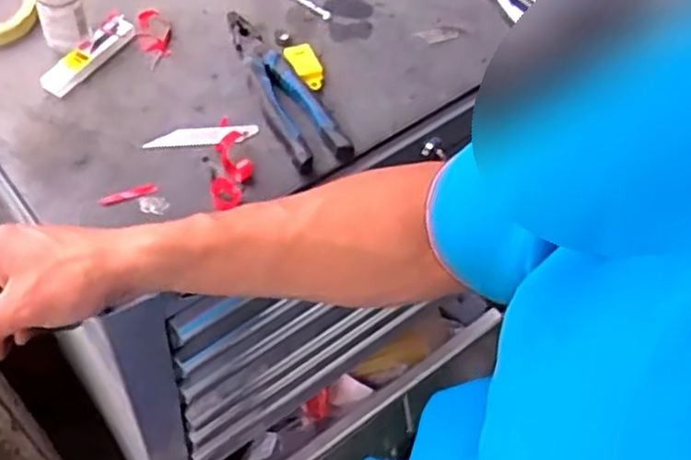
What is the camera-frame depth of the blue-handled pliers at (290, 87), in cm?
66.5
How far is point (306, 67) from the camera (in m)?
0.679
